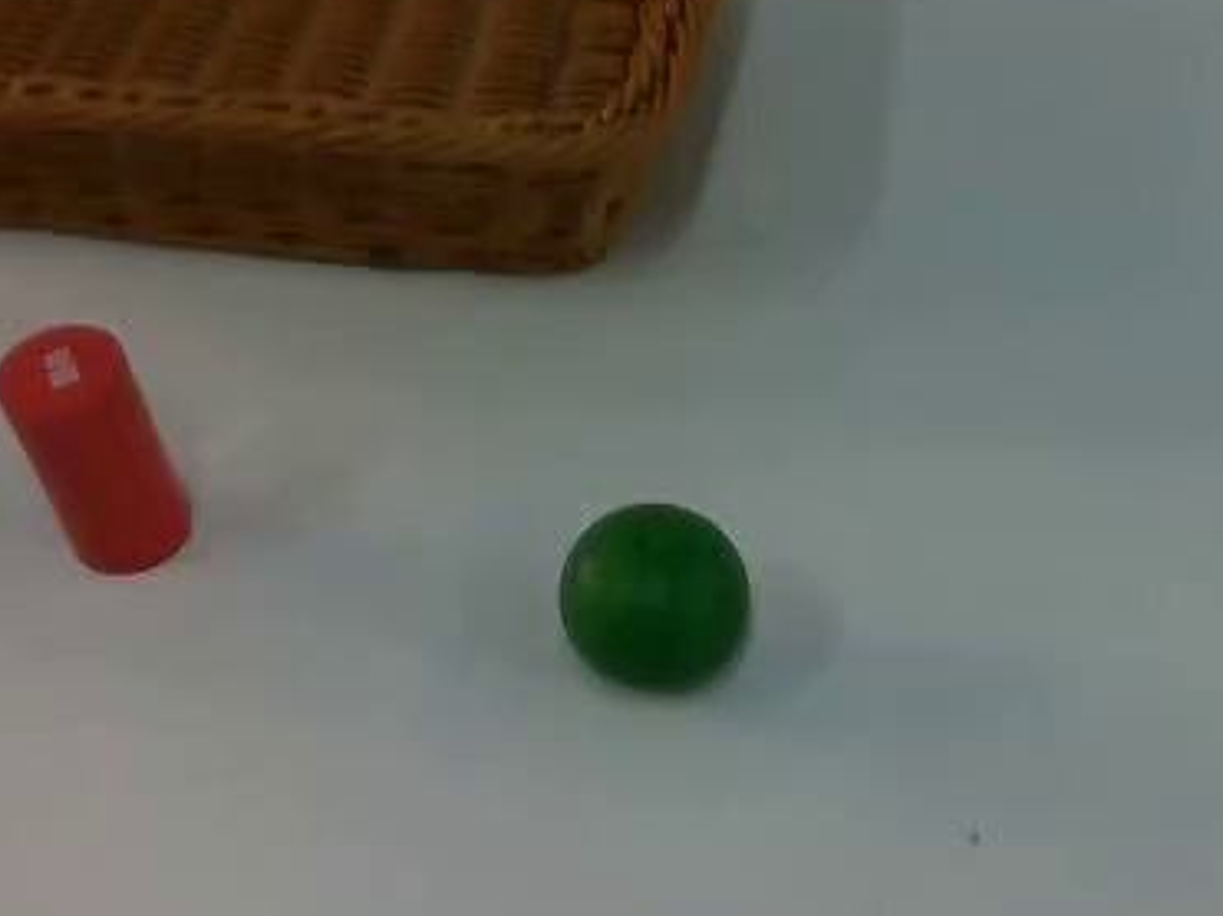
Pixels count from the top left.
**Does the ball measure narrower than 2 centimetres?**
no

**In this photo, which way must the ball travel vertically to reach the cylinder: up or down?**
up

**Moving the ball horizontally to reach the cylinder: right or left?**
left

